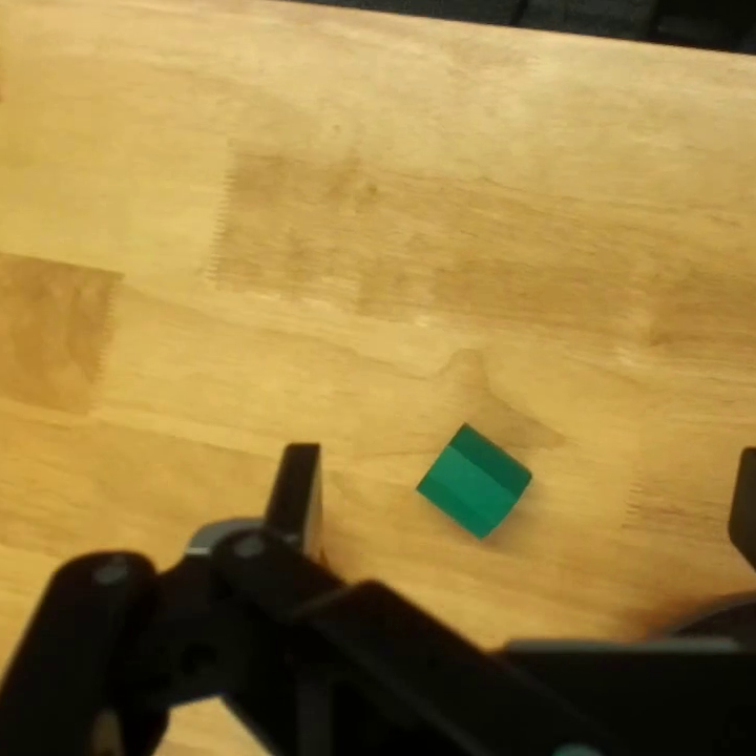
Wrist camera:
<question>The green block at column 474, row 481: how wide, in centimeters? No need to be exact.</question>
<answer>Approx. 4 centimeters.</answer>
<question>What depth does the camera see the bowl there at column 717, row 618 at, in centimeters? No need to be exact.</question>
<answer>Approx. 34 centimeters.</answer>
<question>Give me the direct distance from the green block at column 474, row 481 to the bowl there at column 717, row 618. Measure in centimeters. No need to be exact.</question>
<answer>Approx. 13 centimeters.</answer>
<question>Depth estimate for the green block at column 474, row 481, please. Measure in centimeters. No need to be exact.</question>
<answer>Approx. 33 centimeters.</answer>
